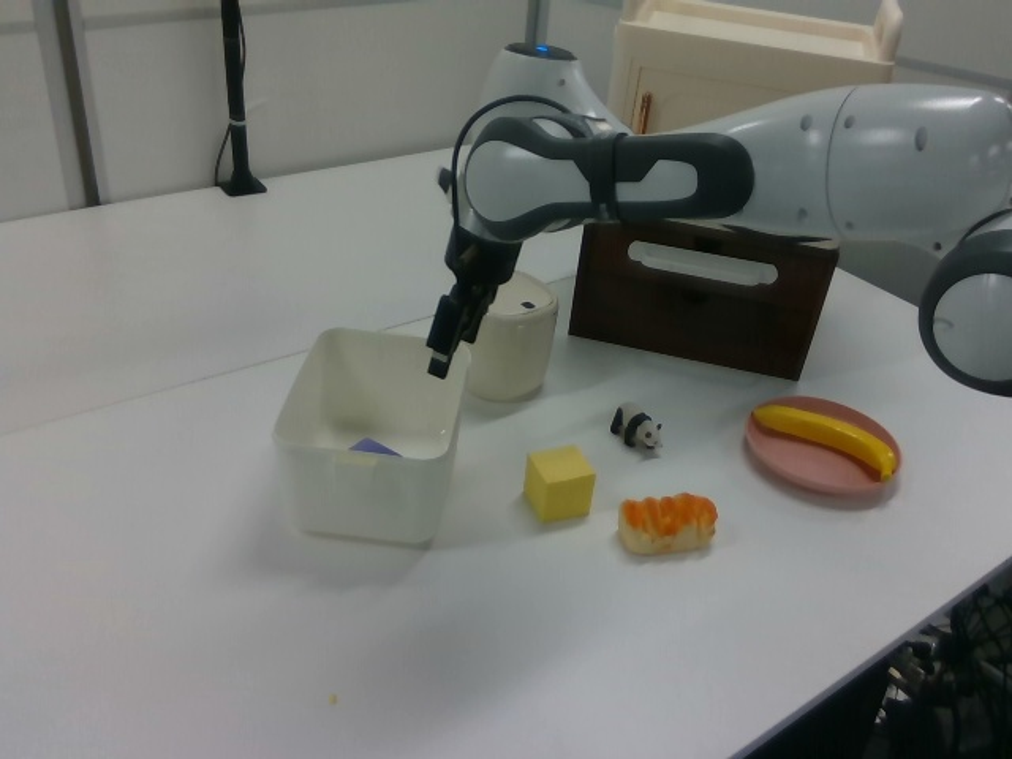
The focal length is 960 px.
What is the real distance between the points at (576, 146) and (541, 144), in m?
0.03
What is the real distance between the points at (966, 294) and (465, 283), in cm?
51.2
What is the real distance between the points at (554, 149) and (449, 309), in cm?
25.1
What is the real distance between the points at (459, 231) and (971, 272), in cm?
51.1
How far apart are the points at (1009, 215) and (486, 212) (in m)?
0.39
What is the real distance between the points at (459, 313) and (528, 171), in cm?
22.5
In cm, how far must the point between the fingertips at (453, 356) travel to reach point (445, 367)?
5.2
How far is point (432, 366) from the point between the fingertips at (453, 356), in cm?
5.8
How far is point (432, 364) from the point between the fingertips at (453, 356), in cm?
5.9
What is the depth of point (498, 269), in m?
0.97
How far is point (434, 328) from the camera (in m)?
0.98
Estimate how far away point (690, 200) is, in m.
0.71
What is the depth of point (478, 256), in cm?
96.2
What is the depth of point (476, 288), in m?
0.99
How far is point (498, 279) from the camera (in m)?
0.98
